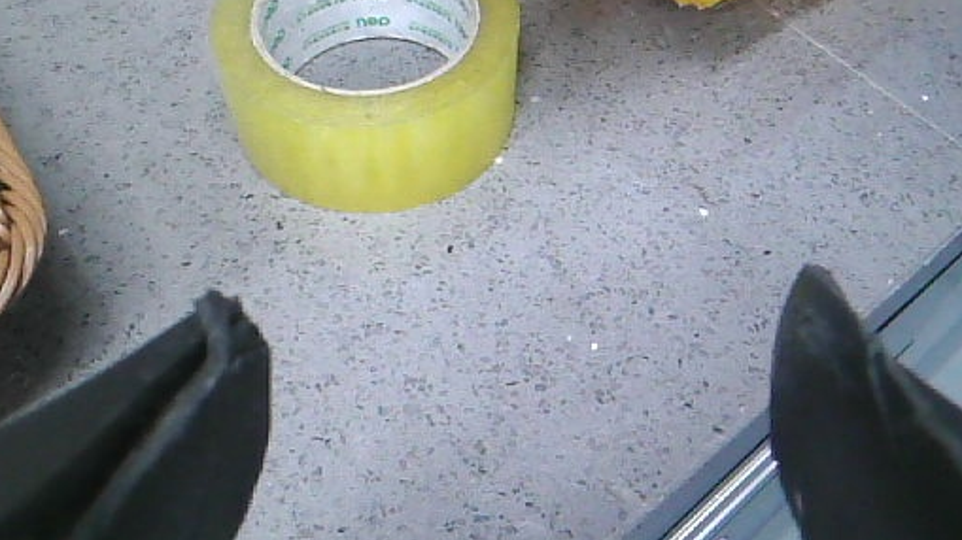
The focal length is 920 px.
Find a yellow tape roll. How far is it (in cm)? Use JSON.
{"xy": [403, 146], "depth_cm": 31.5}
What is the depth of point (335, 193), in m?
0.33
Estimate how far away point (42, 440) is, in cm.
7.5
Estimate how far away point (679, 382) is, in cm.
30.2
